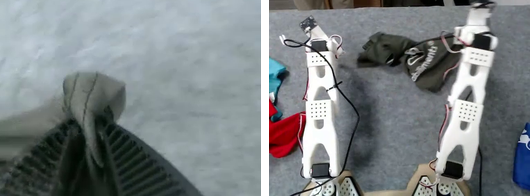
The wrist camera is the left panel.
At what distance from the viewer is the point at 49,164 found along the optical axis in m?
0.10

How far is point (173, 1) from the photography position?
26.1 centimetres

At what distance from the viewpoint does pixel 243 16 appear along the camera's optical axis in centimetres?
26.7

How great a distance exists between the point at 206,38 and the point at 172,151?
0.312ft

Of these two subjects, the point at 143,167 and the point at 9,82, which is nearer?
the point at 143,167

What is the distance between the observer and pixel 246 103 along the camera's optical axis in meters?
0.25

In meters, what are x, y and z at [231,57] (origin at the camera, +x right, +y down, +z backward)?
(0.081, -0.033, -0.259)

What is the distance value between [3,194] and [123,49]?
175 millimetres

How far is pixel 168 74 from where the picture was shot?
0.815ft

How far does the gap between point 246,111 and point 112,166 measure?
174mm

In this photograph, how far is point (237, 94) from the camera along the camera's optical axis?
0.25 meters

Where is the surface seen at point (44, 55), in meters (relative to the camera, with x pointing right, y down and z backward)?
(-0.067, -0.033, -0.239)

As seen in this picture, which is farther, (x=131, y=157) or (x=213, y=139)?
(x=213, y=139)

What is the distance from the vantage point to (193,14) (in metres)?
0.26

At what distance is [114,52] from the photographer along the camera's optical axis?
0.25 meters

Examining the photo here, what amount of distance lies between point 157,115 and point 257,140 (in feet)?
0.25

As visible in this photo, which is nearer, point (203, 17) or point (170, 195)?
point (170, 195)

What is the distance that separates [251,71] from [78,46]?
13.8cm

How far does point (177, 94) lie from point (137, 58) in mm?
42

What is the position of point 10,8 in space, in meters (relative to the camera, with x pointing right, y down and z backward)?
(-0.096, -0.071, -0.243)

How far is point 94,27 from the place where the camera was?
24.8cm
